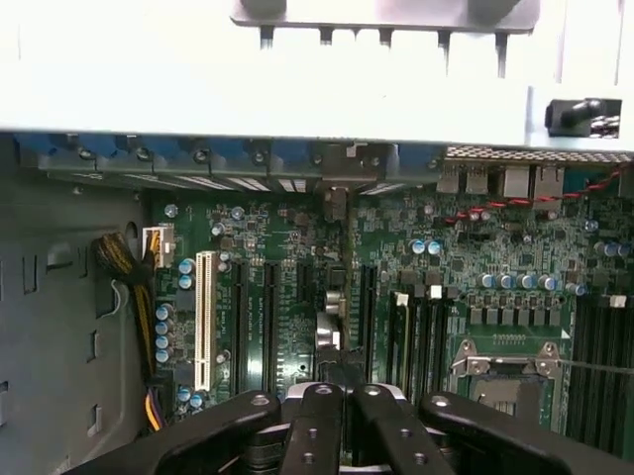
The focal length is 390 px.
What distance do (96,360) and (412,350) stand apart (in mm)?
183

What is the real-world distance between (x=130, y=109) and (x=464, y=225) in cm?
21.0

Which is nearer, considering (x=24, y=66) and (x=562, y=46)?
(x=24, y=66)

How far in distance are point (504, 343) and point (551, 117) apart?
0.198 metres

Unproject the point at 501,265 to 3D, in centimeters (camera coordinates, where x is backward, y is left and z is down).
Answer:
(-25.3, -12.1, 1.5)

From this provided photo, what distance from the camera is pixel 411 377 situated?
10.03 inches

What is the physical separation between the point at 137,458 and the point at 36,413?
10.9 centimetres

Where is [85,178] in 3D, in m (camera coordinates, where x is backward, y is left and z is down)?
(-0.160, 0.095, -0.026)

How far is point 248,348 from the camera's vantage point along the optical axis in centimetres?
25.2

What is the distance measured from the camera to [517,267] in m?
0.254

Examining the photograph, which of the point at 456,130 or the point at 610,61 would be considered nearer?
the point at 456,130

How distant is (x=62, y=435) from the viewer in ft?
0.555

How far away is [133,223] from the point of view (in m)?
0.233

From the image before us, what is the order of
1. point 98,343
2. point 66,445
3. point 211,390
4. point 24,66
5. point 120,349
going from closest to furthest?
point 24,66, point 66,445, point 98,343, point 120,349, point 211,390

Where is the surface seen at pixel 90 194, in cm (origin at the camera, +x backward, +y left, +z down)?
(-18.4, 10.7, -2.3)

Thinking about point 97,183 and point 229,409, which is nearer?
point 229,409

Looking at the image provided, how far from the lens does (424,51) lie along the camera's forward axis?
10.34 inches

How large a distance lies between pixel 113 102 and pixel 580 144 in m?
0.118

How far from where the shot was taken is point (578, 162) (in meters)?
0.212

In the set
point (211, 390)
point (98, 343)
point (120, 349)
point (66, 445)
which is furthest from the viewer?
point (211, 390)

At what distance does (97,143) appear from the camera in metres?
0.124

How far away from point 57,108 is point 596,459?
141mm

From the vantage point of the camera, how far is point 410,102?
0.097m
